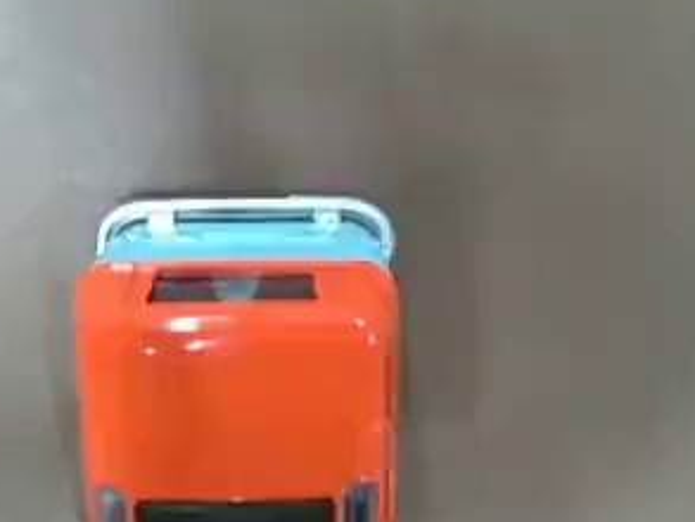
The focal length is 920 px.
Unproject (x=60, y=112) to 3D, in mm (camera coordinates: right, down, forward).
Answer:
(-49, -25, 156)

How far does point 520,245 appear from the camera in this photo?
0.170m

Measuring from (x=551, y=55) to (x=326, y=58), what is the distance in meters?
0.039

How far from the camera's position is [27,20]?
15.2 centimetres

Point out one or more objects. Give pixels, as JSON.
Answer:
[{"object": "bus", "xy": [238, 421]}]

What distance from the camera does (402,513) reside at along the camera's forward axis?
181 millimetres

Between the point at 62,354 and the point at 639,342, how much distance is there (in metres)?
0.109

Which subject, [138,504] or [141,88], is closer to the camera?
[138,504]

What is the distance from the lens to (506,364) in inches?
6.89

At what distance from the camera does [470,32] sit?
0.160 m

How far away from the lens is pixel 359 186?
0.536 feet

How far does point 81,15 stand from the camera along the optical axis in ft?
0.501

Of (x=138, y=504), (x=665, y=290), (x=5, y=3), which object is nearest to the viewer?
(x=138, y=504)

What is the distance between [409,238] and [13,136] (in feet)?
0.235

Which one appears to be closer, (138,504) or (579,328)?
(138,504)

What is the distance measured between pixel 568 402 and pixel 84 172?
0.100 m

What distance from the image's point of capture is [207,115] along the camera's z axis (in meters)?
0.159

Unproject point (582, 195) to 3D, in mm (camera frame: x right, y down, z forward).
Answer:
(42, -12, 169)
